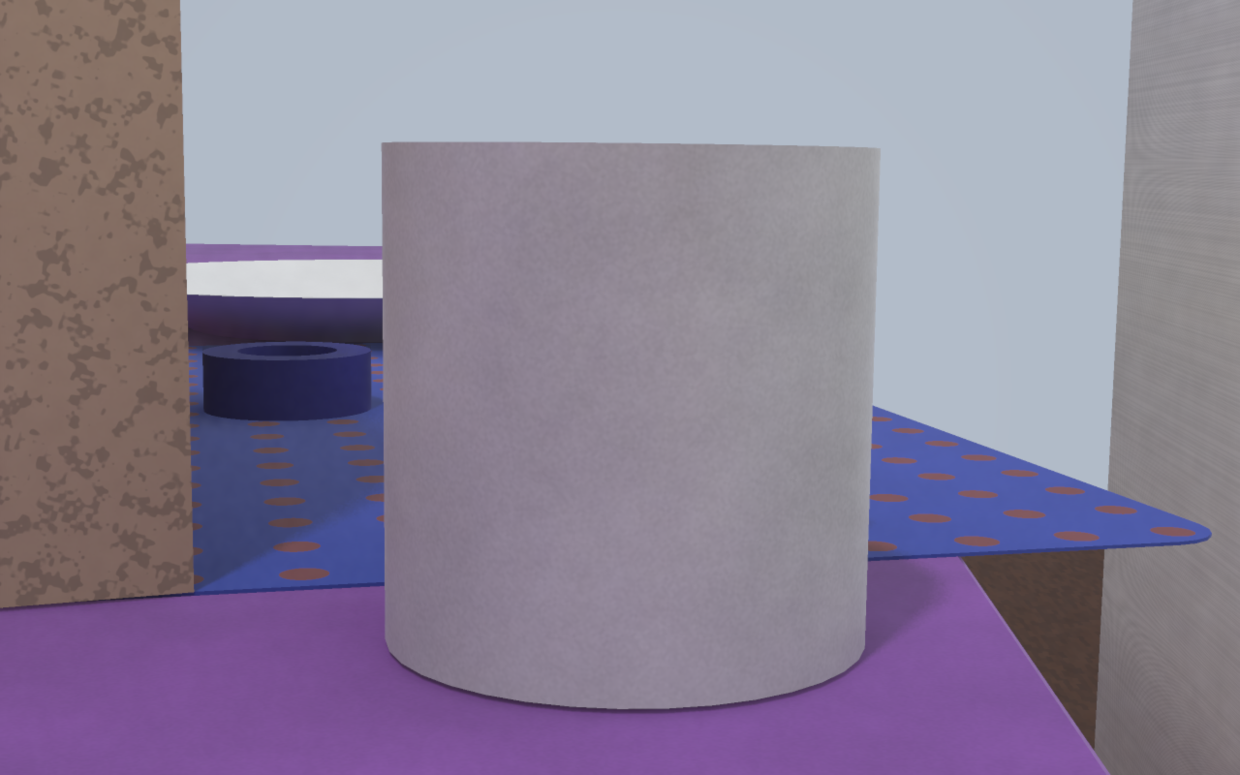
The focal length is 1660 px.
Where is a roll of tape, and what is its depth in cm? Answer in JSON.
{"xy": [287, 381], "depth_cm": 51.5}
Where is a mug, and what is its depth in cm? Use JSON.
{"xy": [628, 417], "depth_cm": 24.2}
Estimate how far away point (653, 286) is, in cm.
24.0
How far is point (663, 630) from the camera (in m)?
0.25
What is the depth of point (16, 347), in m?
0.29
